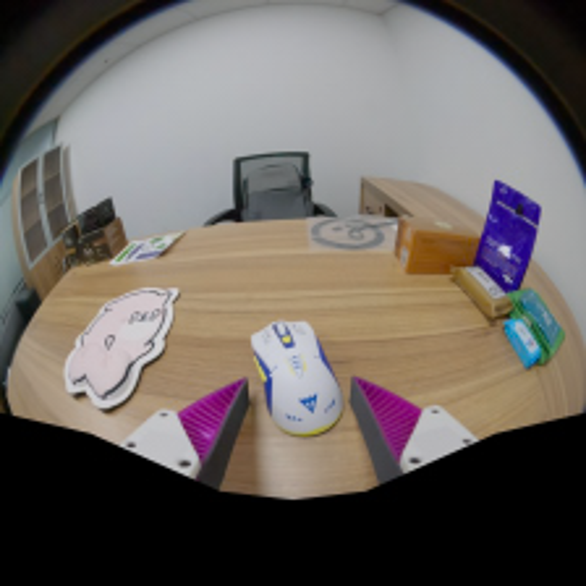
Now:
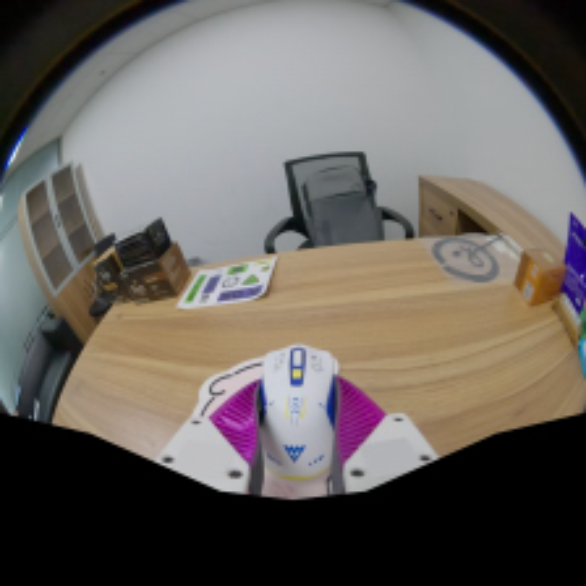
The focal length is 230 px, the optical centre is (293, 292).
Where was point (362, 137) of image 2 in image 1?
[315, 139]
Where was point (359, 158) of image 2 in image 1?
[304, 157]
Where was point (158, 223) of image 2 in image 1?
[108, 201]
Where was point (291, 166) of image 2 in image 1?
[240, 163]
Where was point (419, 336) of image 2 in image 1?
[251, 280]
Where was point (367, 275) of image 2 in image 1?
[241, 242]
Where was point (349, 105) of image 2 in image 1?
[307, 109]
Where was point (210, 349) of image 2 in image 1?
[117, 287]
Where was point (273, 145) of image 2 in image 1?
[231, 143]
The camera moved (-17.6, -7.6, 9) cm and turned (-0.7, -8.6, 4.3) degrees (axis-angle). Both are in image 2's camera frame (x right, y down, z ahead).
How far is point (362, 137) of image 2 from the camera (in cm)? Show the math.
In image 1: (315, 139)
Lens distortion: too large to triangulate
Depth by eye ≈ 115.4 cm
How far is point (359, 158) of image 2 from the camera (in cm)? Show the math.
In image 1: (304, 157)
Lens distortion: too large to triangulate
Depth by eye ≈ 98.4 cm
